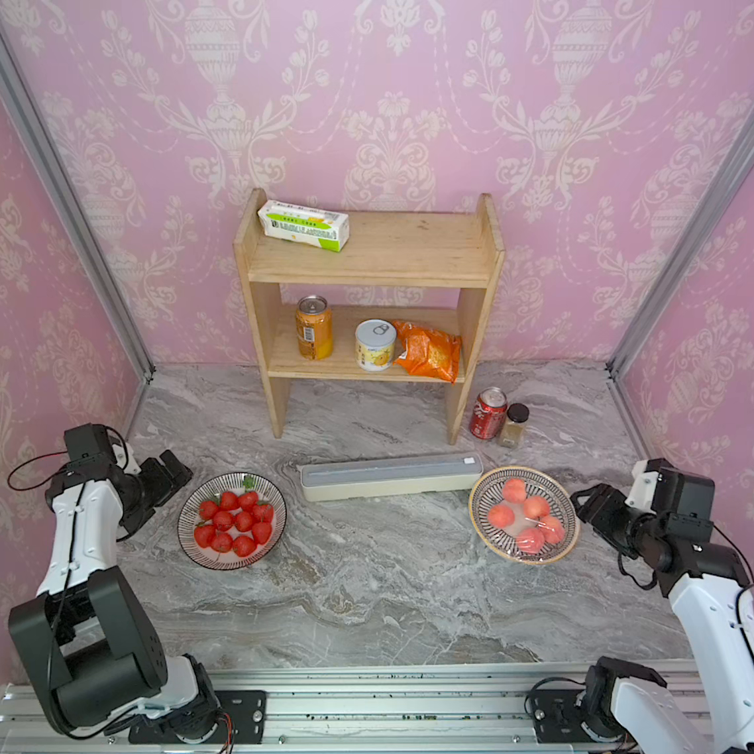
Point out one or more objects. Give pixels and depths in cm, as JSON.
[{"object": "orange snack bag", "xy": [427, 352], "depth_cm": 89.1}, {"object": "white yellow tin can", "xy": [375, 339], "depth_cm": 90.2}, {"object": "spice jar with black lid", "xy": [512, 436], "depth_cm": 104.4}, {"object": "white green carton box", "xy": [327, 229], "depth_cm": 77.3}, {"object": "red cola can", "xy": [487, 416], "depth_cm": 102.1}, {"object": "wooden shelf unit", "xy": [372, 296], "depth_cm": 110.5}]
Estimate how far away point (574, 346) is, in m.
1.229
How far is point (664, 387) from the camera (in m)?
1.090
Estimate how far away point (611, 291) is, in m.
1.101
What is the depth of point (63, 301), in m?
0.939
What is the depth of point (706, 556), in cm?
55.2
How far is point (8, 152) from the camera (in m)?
0.789
